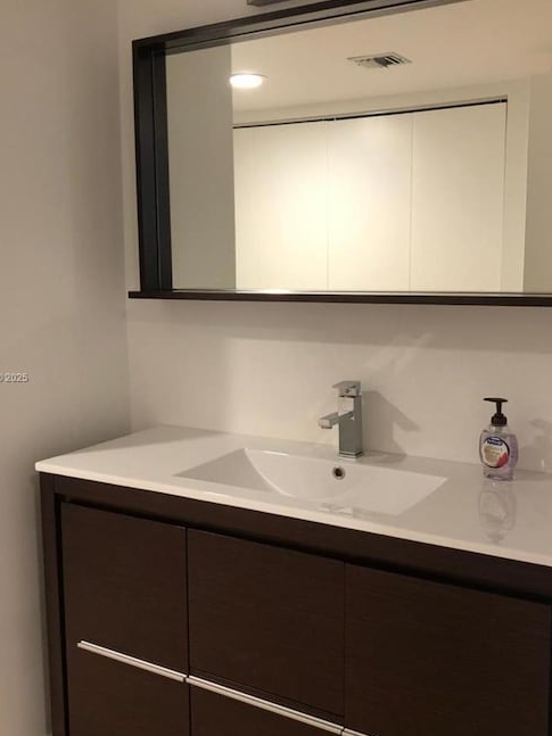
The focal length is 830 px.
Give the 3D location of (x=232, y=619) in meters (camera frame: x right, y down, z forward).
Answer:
(-0.09, 0.53, 1.74)

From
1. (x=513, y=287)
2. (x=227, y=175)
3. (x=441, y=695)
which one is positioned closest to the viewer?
(x=441, y=695)

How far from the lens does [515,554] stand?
140 cm

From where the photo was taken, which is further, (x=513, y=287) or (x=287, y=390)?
(x=287, y=390)

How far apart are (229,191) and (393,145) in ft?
1.49

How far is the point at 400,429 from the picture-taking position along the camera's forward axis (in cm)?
204

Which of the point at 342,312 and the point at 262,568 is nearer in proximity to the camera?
the point at 262,568

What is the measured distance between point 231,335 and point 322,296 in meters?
0.39

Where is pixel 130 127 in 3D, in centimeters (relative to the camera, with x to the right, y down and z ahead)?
(-41, -67, 234)

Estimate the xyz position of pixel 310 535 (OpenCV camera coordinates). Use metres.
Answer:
(0.07, 0.32, 1.61)

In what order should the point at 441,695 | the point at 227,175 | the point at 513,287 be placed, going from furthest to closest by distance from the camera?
the point at 227,175, the point at 513,287, the point at 441,695

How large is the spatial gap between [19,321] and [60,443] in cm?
36

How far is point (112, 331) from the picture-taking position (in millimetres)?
2385

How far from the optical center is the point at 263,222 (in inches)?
82.4

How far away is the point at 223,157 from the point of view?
2150 millimetres

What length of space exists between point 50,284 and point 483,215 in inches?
42.9

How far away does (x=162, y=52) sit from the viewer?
7.18 feet

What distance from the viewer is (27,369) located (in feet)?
6.89

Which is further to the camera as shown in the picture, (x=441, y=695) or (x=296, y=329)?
(x=296, y=329)

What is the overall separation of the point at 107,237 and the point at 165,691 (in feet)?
3.98

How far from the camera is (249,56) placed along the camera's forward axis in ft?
6.80

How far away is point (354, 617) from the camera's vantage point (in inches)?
62.1

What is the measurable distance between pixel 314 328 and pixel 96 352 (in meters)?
0.64
